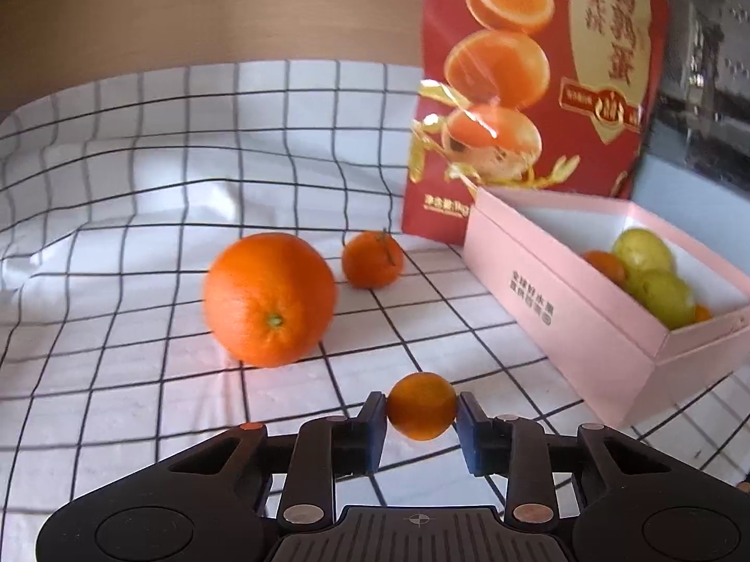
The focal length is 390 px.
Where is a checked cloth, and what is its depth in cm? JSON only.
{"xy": [130, 171], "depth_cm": 23.8}
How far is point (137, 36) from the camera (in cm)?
21.8
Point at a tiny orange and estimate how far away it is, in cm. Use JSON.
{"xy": [422, 406], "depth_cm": 13.7}
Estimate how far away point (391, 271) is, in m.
0.274
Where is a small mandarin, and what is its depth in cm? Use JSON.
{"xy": [373, 258], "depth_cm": 26.8}
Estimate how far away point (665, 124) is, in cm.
39.3
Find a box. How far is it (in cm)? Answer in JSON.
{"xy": [598, 328], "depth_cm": 19.4}
